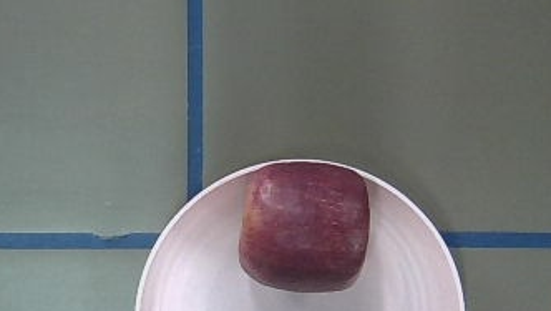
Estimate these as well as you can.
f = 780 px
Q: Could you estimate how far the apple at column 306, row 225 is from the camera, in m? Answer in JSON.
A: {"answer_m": 0.402}
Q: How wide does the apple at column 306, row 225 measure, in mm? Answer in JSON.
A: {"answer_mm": 65}
